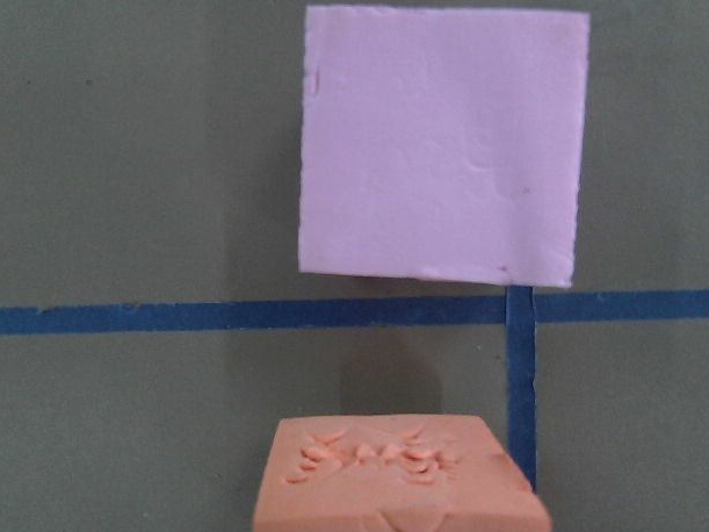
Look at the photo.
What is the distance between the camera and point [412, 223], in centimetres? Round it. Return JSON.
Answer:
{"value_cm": 12}
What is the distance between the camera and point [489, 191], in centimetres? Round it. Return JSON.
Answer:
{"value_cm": 12}
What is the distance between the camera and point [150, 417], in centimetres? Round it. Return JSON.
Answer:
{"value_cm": 19}
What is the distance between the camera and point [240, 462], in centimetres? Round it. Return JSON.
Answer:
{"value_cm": 19}
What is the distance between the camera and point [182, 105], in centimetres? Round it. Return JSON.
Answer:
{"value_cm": 18}
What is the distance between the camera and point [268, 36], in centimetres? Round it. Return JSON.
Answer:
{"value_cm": 18}
